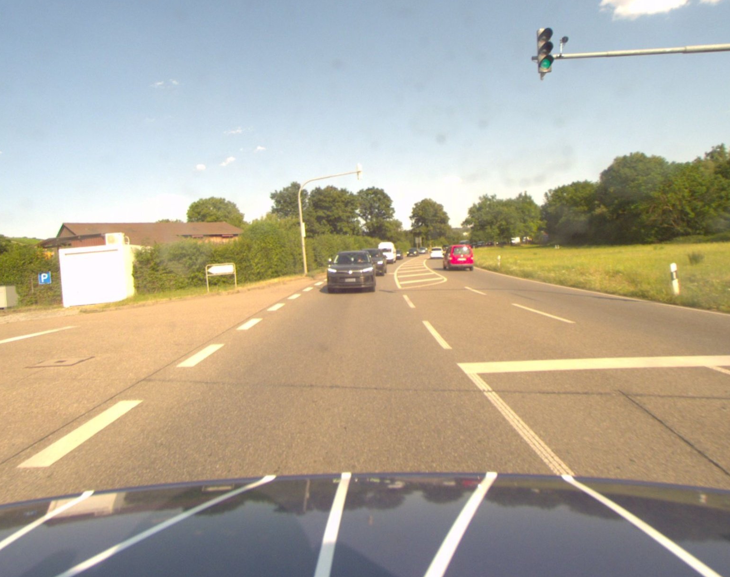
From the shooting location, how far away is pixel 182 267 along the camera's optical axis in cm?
2232

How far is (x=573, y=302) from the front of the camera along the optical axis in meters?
13.0

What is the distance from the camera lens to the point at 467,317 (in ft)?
34.6

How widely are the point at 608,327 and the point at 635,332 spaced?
590 mm

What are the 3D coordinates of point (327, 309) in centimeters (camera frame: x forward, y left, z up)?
(1281, 116, -58)

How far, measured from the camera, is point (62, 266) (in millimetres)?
20411

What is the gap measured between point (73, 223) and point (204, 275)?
38.1 metres

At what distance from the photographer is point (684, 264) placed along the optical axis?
17.2 meters

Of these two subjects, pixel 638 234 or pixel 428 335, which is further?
pixel 638 234

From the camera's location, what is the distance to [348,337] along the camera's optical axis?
8576mm

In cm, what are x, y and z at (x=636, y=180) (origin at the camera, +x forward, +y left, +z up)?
(7441, -4620, 1871)

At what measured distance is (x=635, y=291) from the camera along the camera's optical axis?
585 inches

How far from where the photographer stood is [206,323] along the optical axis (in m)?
11.1

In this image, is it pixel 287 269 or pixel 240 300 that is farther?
pixel 287 269

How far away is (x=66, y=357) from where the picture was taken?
8114 millimetres

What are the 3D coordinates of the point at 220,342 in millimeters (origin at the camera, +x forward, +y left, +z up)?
(8525, 2911, -1056)

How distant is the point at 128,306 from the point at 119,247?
4.95 m

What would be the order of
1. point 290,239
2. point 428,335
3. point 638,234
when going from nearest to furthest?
point 428,335
point 290,239
point 638,234

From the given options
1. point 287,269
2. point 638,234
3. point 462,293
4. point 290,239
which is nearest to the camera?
point 462,293

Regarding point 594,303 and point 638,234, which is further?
point 638,234

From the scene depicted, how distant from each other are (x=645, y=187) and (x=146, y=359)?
82112mm

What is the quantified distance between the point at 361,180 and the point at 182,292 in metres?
12.1

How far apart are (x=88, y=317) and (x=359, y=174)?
633 inches
